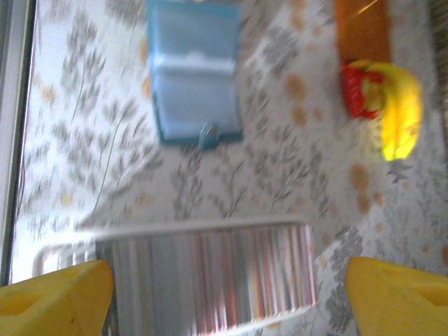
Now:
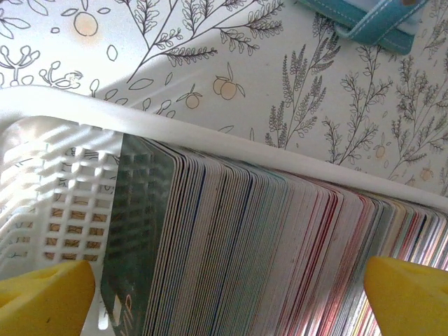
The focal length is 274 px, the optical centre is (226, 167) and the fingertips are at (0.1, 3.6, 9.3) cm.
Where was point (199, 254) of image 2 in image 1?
[137, 283]
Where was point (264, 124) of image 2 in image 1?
[171, 210]
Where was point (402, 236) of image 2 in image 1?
[259, 245]
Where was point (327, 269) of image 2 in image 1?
[214, 276]
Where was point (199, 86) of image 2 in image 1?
[128, 205]
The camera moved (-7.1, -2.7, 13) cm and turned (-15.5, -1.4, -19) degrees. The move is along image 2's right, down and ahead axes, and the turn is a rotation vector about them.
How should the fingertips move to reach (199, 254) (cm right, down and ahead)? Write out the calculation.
Match in image 1: (137, 283)
Lens distortion: small
Without the rotation = (137, 283) rotated by (15.5, 1.4, 19) degrees = (130, 172)
Shift in y = 172 - 254 = -82 px
Pixels from centre = 172 - 167 = 5 px
Depth = (focal length * move down - pixels from centre * move ahead) / shift = (274 * (-2.7) - 5 * 13) / (-82) = (-739.8 - 65) / (-82) = -804.8 / (-82) = 9.8 cm
Right of the camera = (x - centre x) * depth / focal length = (199 - 226) * 9.8 / 274 = -1.0 cm
Down from the camera = (y - centre y) * depth / focal length = (254 - 167) * 9.8 / 274 = 3.1 cm
Offset = (right, down, depth) - fingertips = (-1.0, 3.1, 9.8) - (0.1, 3.6, 9.3) = (-1.1, -0.5, 0.5) cm
Is that point where the fingertips would close? maybe
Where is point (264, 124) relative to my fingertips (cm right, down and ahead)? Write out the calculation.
Match in image 1: (171, 210)
Lens distortion: small
Without the rotation = (171, 210) rotated by (15.5, 1.4, 19) degrees = (179, 118)
Shift in x = 179 - 264 = -85 px
Pixels from centre = 179 - 226 = -47 px
Depth = (focal length * move right - pixels from centre * move ahead) / shift = (274 * (-7.1) - (-47) * 13) / (-85) = (-1945.4 - (-611)) / (-85) = -1334.4 / (-85) = 15.7 cm
Right of the camera = (x - centre x) * depth / focal length = (264 - 226) * 15.7 / 274 = 2.2 cm
Down from the camera = (y - centre y) * depth / focal length = (124 - 167) * 15.7 / 274 = -2.5 cm
Offset = (right, down, depth) - fingertips = (2.2, -2.5, 15.7) - (0.1, 3.6, 9.3) = (2.1, -6.1, 6.4) cm
Is that point where the fingertips would close? no
